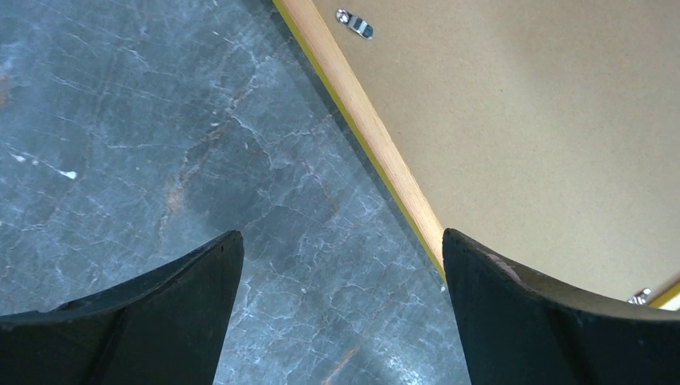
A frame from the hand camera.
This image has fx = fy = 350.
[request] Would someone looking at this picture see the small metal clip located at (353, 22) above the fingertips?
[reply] yes
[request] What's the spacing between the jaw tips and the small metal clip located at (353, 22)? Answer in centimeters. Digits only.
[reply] 12.8
